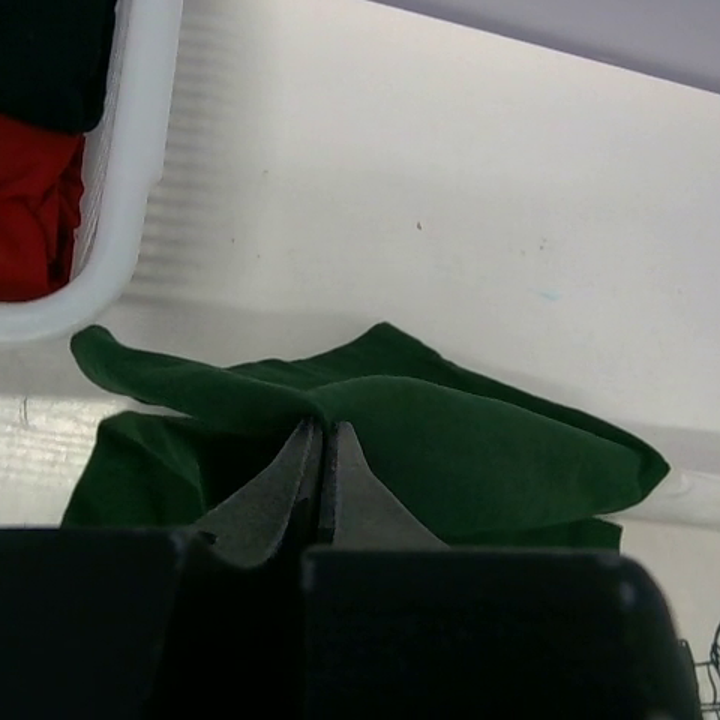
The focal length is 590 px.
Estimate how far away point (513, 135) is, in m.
0.38
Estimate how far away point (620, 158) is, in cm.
39.8
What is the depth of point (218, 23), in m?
0.33
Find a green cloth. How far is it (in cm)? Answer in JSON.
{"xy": [494, 464], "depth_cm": 26.3}
